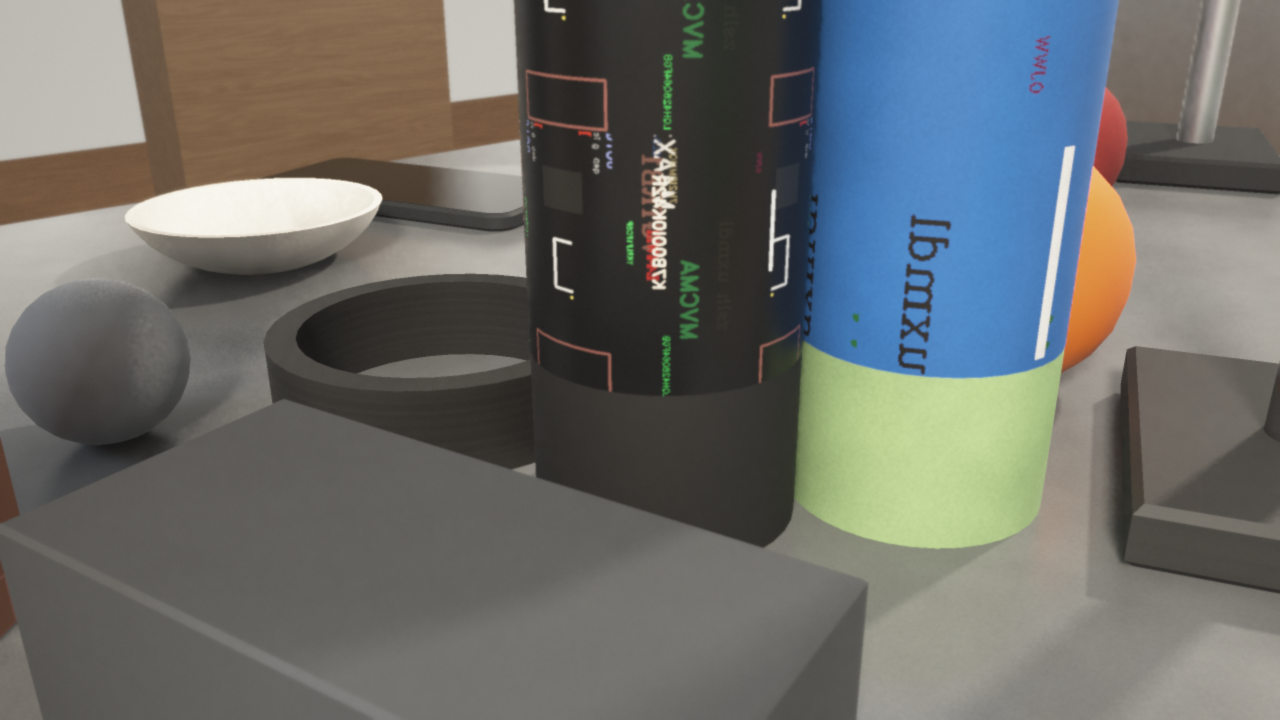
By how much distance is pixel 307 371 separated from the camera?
0.869 ft

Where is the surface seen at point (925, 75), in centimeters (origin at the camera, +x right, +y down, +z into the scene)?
(5.3, -5.2, 19.9)

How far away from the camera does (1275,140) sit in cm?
283.8

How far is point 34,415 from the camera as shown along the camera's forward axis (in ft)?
0.87

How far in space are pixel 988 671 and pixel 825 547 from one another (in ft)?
0.16

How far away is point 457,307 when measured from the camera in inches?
13.16

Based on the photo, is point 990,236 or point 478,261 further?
point 478,261

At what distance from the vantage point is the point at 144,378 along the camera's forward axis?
26.6cm

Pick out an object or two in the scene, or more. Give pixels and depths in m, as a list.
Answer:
- phone (429,192): 0.511 m
- ball (97,361): 0.259 m

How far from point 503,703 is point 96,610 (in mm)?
70

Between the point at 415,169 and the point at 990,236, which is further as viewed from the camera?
the point at 415,169

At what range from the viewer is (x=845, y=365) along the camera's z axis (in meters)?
0.23

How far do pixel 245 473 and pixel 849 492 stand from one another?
4.94 inches

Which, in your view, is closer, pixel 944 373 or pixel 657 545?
pixel 657 545

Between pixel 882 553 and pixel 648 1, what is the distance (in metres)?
0.12

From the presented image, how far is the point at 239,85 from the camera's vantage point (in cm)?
193.4

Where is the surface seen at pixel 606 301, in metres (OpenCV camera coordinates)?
(-0.006, -0.011, 0.206)

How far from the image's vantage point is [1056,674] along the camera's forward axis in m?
0.19
